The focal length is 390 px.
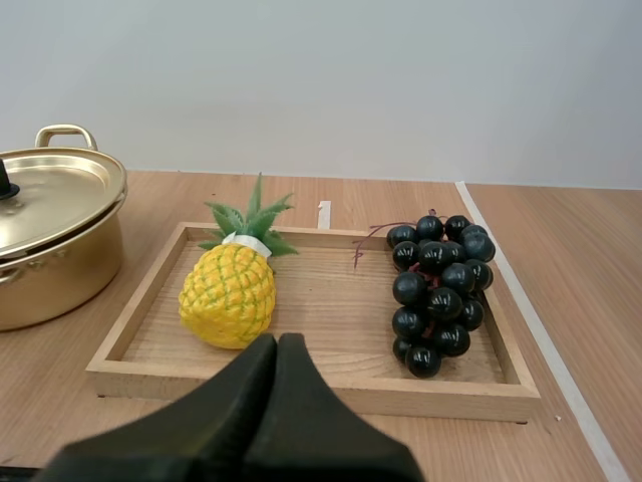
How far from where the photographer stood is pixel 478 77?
41.1 cm

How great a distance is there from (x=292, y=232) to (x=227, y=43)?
218 mm

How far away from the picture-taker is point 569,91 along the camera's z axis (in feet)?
1.363

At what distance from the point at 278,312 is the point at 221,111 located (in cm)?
26.9

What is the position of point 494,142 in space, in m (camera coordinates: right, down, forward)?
(0.199, -0.120, 0.451)

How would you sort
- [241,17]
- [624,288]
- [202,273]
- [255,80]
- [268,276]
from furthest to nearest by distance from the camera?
[255,80]
[241,17]
[624,288]
[268,276]
[202,273]

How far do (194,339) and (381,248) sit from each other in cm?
17.3

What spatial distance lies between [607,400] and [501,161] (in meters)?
0.299

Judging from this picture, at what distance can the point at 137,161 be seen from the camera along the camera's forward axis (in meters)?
0.483

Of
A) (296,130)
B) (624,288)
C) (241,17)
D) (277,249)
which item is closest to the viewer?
(277,249)

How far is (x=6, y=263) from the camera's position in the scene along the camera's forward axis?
229 mm

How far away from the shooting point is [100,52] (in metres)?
0.411

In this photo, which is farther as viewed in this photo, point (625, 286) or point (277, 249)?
point (625, 286)

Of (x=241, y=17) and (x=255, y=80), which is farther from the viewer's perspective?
(x=255, y=80)

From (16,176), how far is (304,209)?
0.832 ft

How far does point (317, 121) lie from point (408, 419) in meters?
0.332

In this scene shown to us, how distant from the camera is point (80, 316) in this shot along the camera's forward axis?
0.942 ft

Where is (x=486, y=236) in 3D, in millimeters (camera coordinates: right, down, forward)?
(115, -6, 276)

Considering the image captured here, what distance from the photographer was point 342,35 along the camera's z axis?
15.44 inches

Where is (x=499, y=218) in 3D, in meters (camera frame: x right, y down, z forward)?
(0.189, -0.029, 0.417)

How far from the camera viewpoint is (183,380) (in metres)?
0.224

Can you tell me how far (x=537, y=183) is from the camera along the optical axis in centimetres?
47.8

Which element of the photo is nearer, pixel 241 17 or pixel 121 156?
pixel 241 17
